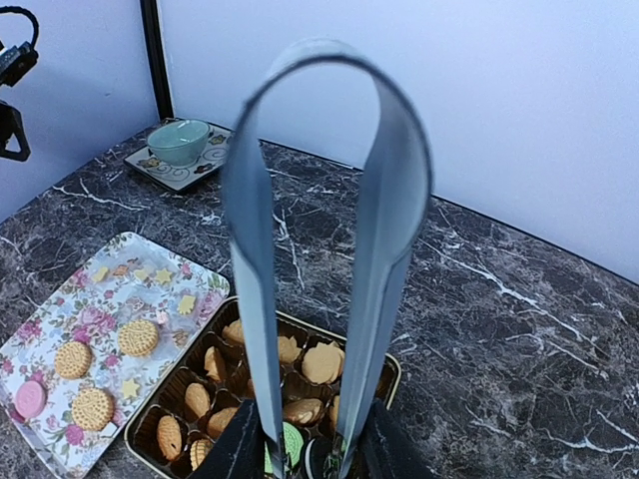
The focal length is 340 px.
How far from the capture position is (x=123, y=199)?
1.763 ft

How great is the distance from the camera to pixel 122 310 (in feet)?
1.204

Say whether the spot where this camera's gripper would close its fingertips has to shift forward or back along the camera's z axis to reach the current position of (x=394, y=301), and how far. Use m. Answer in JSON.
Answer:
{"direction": "back", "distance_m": 0.032}

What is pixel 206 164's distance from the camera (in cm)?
59.4

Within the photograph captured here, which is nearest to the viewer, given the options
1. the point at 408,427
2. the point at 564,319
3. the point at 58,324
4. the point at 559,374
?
the point at 408,427

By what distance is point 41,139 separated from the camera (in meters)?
0.556

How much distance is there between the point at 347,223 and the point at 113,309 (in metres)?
0.343

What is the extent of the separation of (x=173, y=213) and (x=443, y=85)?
18.36 inches

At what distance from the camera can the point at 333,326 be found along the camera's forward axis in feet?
1.215

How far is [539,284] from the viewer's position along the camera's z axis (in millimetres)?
412

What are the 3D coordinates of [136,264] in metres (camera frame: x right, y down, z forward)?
(-0.231, 0.033, 0.415)

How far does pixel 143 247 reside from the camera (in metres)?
0.441

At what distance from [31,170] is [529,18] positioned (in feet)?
3.091

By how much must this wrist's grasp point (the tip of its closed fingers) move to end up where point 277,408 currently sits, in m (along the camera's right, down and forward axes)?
(-0.008, -0.013, -0.020)

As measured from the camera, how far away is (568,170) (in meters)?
0.420

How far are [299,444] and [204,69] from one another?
74.8cm

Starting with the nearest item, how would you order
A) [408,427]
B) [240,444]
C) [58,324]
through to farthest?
[240,444] < [408,427] < [58,324]

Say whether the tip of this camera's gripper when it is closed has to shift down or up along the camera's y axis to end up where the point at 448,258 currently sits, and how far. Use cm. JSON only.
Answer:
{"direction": "up", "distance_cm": 2.6}

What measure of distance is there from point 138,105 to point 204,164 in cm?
35.4

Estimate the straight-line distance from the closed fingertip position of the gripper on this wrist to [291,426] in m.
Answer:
0.173

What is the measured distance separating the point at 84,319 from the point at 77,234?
191mm

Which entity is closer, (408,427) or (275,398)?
(275,398)

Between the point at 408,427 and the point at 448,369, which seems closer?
the point at 408,427

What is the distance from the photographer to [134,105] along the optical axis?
29.15 inches

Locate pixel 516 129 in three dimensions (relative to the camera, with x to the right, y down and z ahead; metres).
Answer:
(0.314, -0.169, 0.438)

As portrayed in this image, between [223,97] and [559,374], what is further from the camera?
[223,97]

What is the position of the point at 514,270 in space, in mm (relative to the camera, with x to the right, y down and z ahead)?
(295, 44, 432)
